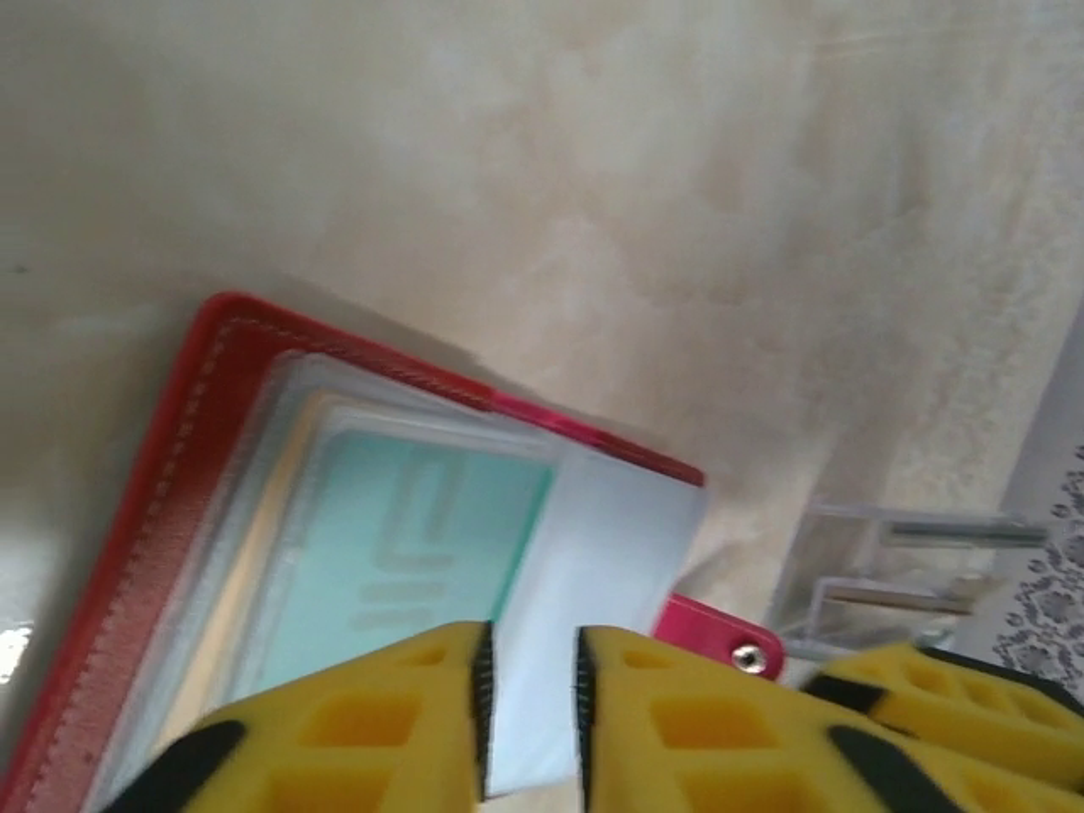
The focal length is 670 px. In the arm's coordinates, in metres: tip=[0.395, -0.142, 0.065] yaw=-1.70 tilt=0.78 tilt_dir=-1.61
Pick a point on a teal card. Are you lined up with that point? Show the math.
Teal card: pixel (417, 541)
Where the gripper would land if it went straight down: (382, 542)
Gap right in the image ≈ 0.007 m
Gap up in the image ≈ -0.003 m
Image right, in the arm's axes = (cos(yaw), sin(yaw)) = (cos(-1.70), sin(-1.70)) = (-0.129, -0.992)
Image up, in the arm's axes = (-sin(yaw), cos(yaw)) = (0.992, -0.129)
Move = gap right * image right + gap up * image up = 0.007 * (-0.129, -0.992) + (-0.003) * (0.992, -0.129) = (-0.004, -0.007) m
Target = tip + move = (0.395, -0.142) + (-0.004, -0.007) = (0.391, -0.149) m
Distance to move = sqrt((-0.004)^2 + (-0.007)^2) = 0.008 m
Lined up (within 0.02 m)? 0.008 < 0.02, so yes
